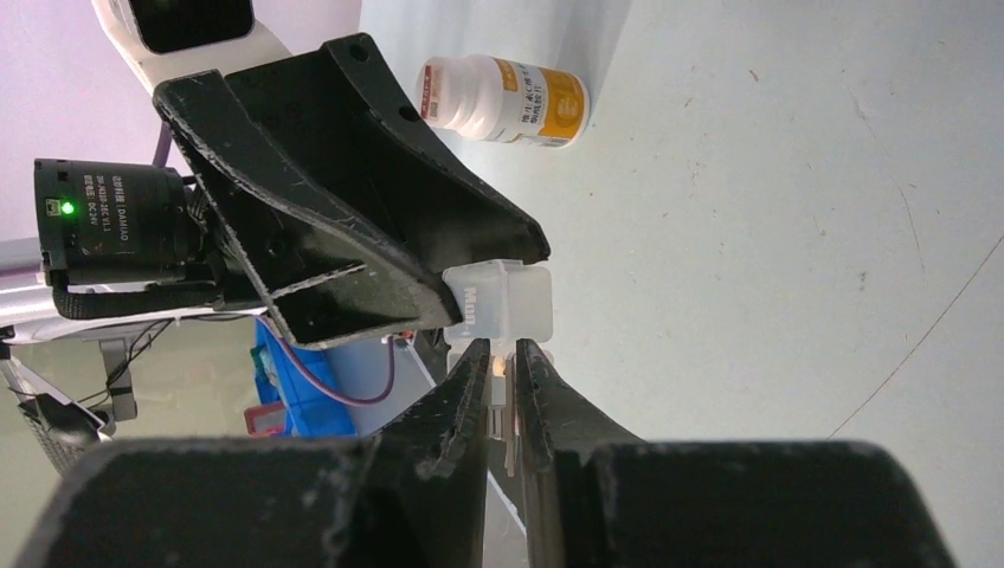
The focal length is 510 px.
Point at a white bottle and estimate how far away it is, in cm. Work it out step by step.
Position in the image: (496, 99)
Edges: (498, 141), (508, 60)
Span in pixels = √((508 − 498)² + (141 − 60)²) = 82 px
Actual span ≈ 4.7 cm
Distance = focal length × actual span ÷ span in pixels = 510 × 4.7 ÷ 82 = 29.2 cm
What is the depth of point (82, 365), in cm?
74.6
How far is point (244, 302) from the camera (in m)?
0.301
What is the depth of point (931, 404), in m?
0.201
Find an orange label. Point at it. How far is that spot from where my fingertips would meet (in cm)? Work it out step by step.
Where the fingertips would meet: pixel (504, 345), depth ≈ 14.9 cm
Orange label: pixel (566, 97), depth ≈ 32.3 cm
Ahead = object depth − fingertip depth = 32.3 − 14.9 = 17.4 cm
Right of the fingertips ≈ 3.9 cm
Down from the fingertips ≈ -13.7 cm
Total distance = √(ahead² + right² + down²) = √(17.4² + 3.9² + (-13.7)²) = 22.5 cm
